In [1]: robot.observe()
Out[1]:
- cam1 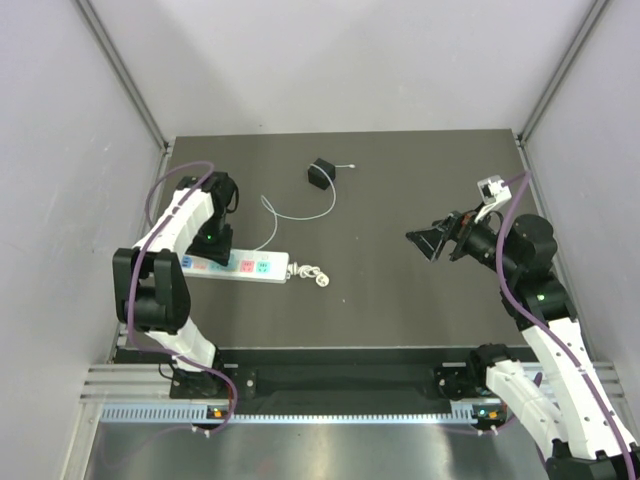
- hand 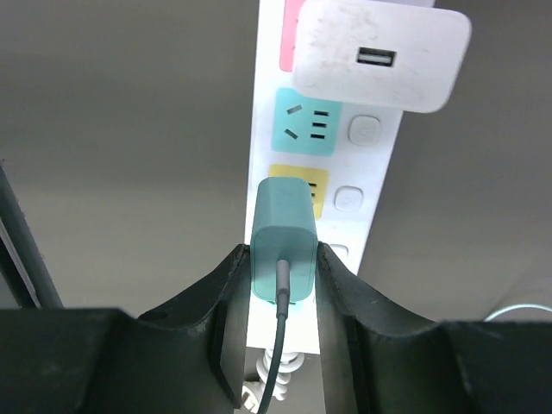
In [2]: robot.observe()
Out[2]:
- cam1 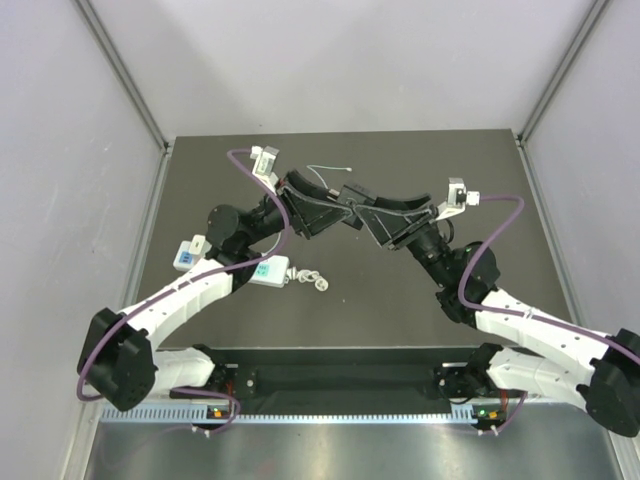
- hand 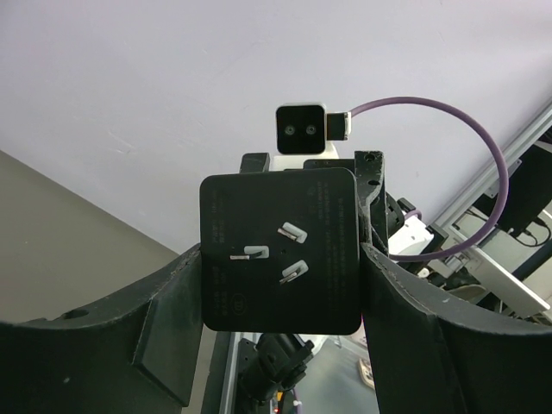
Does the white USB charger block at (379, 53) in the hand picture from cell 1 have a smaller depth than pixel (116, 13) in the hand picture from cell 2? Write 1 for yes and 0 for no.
1
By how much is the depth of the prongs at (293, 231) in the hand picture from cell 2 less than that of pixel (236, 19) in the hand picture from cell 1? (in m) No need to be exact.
0.06 m.
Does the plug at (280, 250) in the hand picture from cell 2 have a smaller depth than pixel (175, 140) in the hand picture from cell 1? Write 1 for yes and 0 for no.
1
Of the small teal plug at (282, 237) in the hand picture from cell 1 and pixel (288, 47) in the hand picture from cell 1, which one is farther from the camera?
Pixel (288, 47) in the hand picture from cell 1.
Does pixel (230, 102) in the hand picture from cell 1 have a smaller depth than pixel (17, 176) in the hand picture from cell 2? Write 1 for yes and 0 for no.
1
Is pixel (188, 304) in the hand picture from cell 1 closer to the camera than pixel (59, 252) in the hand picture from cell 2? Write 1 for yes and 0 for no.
1
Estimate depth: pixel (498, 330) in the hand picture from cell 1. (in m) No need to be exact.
Around 0.03 m.
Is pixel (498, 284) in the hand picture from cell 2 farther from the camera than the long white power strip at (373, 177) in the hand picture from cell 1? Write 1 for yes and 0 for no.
1
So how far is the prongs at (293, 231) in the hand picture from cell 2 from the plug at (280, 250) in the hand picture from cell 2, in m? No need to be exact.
Around 0.01 m.
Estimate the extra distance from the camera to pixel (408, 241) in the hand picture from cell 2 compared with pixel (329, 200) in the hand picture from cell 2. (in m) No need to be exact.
Around 0.33 m.
